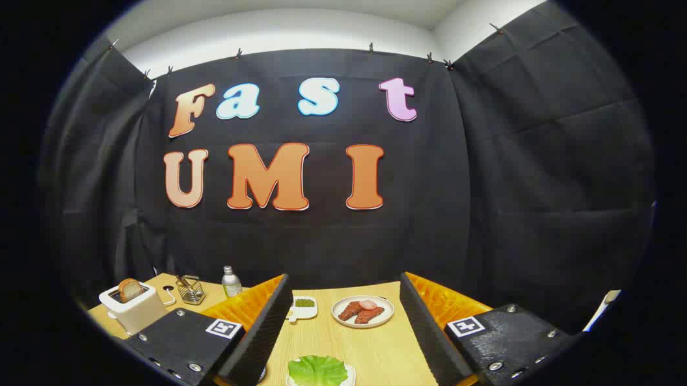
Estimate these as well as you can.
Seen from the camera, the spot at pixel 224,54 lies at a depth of 885 mm.
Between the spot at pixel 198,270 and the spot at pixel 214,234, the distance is 283 mm.
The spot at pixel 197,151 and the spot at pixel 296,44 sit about 889 mm from each other.
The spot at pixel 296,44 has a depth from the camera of 939 mm.
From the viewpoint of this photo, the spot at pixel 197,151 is 816 mm away.
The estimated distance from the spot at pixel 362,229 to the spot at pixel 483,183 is 614 mm.
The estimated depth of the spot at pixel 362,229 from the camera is 896 mm.
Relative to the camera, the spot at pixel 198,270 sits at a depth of 835 mm.
